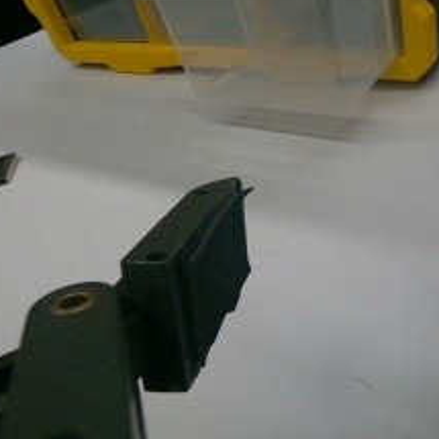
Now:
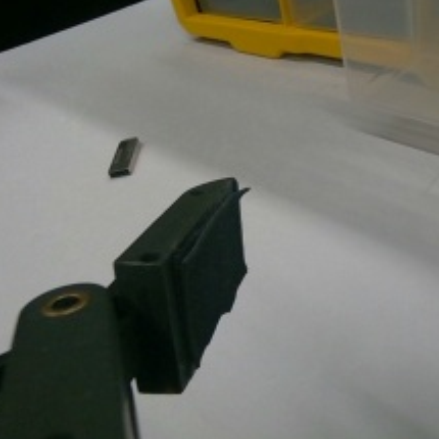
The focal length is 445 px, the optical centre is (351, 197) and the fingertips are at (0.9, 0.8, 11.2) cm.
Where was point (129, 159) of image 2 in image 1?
[6, 170]
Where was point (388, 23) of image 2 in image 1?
[224, 30]
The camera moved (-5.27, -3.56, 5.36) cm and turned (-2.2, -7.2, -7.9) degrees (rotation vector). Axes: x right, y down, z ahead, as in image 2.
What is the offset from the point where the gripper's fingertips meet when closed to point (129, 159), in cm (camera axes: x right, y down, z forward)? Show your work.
Match in image 1: (6, 170)
Lens distortion: small
Without the rotation = (6, 170) rotated by (2.2, 7.2, 7.9) degrees = (94, 116)
Disparity in y = 116 - 159 = -43 px
Pixels from centre = 116 - 197 = -81 px
Depth = (focal length * move down - pixels from centre * move ahead) / disparity = (445 * (-3.56) - (-81) * 5.36) / (-43) = (-1584.2 - (-434.16)) / (-43) = -1150.04 / (-43) = 26.7 cm
Right of the camera = (x - centre x) * depth / focal length = (129 - 351) * 26.7 / 445 = -13.3 cm
Down from the camera = (y - centre y) * depth / focal length = (159 - 197) * 26.7 / 445 = -2.3 cm
Offset = (right, down, depth) - fingertips = (-13.3, -2.3, 26.7) - (0.9, 0.8, 11.2) = (-14.2, -3.1, 15.5) cm
Between the fingers? no
